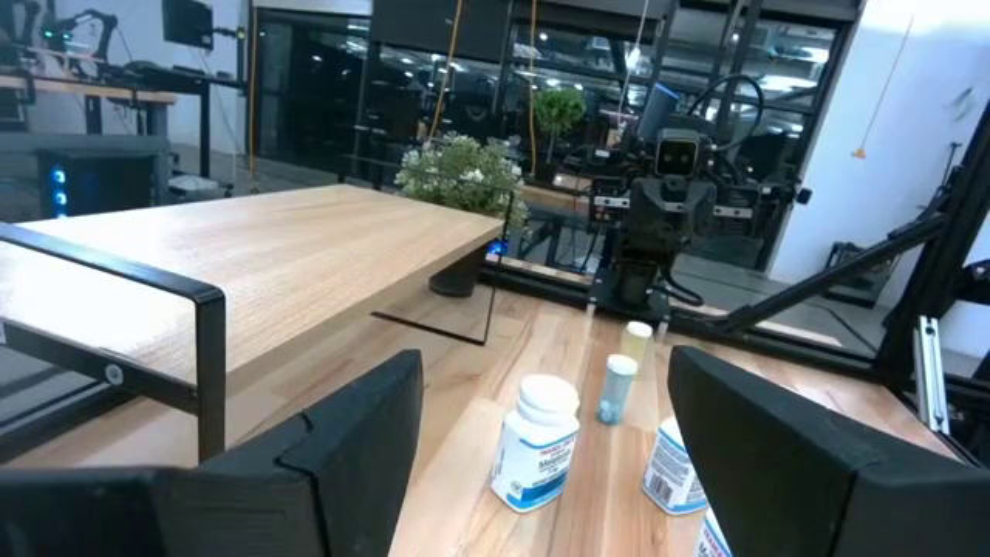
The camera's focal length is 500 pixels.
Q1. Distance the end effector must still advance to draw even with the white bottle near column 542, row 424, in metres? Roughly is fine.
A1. About 0.18 metres.

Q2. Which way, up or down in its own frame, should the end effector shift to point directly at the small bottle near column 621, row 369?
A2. Down.

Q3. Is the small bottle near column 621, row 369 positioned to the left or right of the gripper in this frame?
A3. Right.

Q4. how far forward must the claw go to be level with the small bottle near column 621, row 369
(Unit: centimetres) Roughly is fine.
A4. About 30 centimetres.

